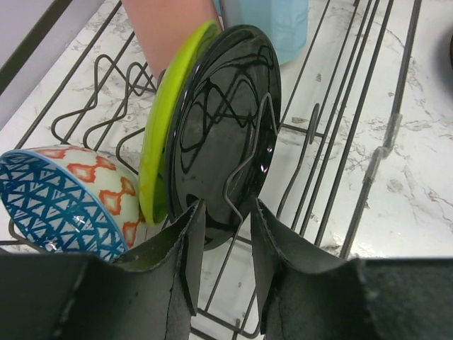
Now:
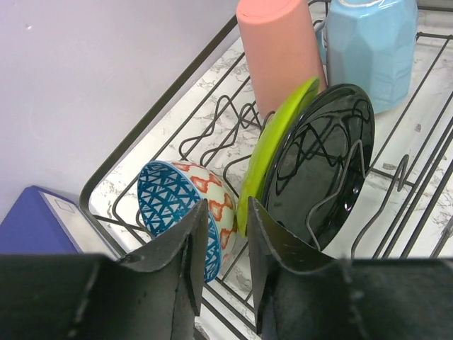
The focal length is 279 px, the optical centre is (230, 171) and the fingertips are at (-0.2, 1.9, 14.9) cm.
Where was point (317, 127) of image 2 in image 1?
[221, 85]
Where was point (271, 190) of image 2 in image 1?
[175, 165]
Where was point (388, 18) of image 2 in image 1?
out of view
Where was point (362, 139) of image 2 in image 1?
[271, 91]
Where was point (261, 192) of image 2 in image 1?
[164, 169]
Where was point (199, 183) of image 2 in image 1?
[82, 171]
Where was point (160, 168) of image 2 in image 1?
[25, 159]
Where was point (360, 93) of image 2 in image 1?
[262, 38]
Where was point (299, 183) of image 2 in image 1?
[210, 152]
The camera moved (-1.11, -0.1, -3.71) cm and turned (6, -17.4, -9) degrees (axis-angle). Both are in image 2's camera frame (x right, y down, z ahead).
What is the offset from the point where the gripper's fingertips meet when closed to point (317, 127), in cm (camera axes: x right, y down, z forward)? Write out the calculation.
In image 1: (221, 85)
Lens distortion: too large to triangulate
Estimated depth ~ 19.1 cm
Right of the camera = (x - centre x) * depth / focal length = (317 - 230) * 19.1 / 279 = 6.0 cm
Down from the camera = (y - centre y) * depth / focal length = (127 - 171) * 19.1 / 279 = -3.0 cm
Offset = (right, down, depth) - fingertips = (6.0, -3.0, 19.1) - (-0.2, 1.9, 14.9) = (6.2, -4.9, 4.2) cm
Between the fingers? no
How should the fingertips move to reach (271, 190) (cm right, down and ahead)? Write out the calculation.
In image 1: (175, 165)
Lens distortion: small
With the camera's turn undone = (175, 165) rotated by (-6, 17.4, 9) degrees = (260, 192)
Disparity in x = 260 - 271 = -11 px
Pixels from centre = 260 - 230 = 30 px
Depth = (focal length * move right - pixels from centre * move ahead) / disparity = (279 * (-1.11) - 30 * (-3.71)) / (-11) = (-309.69 - (-111.3)) / (-11) = -198.39 / (-11) = 18.0 cm
Right of the camera = (x - centre x) * depth / focal length = (271 - 230) * 18.0 / 279 = 2.6 cm
Down from the camera = (y - centre y) * depth / focal length = (190 - 171) * 18.0 / 279 = 1.2 cm
Offset = (right, down, depth) - fingertips = (2.6, 1.2, 18.0) - (-0.2, 1.9, 14.9) = (2.8, -0.7, 3.1) cm
Between the fingers? no
